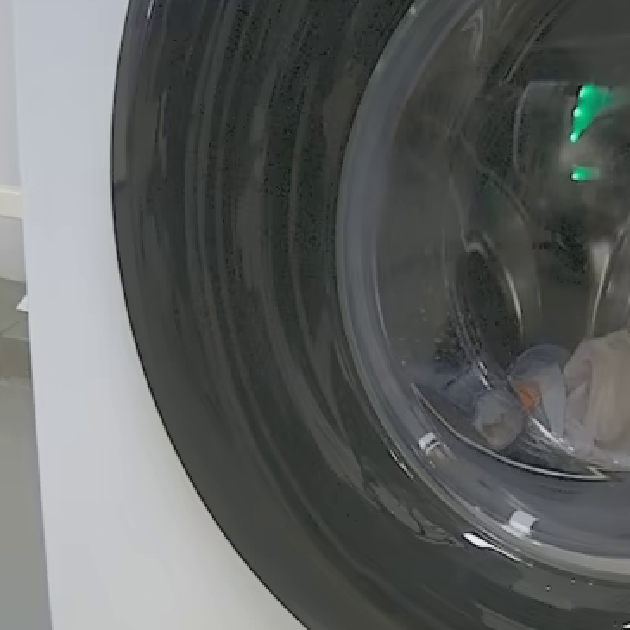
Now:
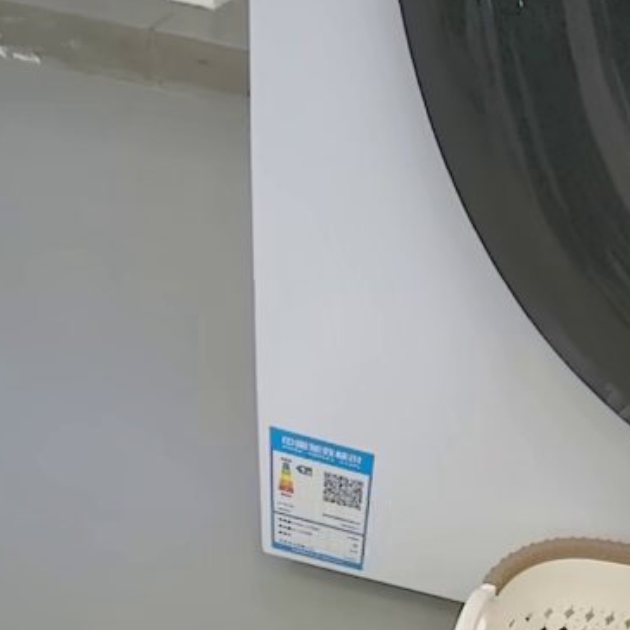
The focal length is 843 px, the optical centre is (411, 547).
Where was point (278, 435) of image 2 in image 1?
out of view
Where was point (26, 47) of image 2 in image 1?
out of view
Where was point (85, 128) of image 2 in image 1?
out of view
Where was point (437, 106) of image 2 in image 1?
[187, 437]
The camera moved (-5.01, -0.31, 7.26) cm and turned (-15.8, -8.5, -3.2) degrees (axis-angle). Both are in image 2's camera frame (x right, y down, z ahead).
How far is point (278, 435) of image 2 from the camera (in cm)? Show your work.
Match in image 1: out of view, so can't triangulate
Depth by eye ≈ 46.9 cm
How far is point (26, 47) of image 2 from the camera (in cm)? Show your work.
Match in image 1: out of view, so can't triangulate
Depth by eye ≈ 92.4 cm
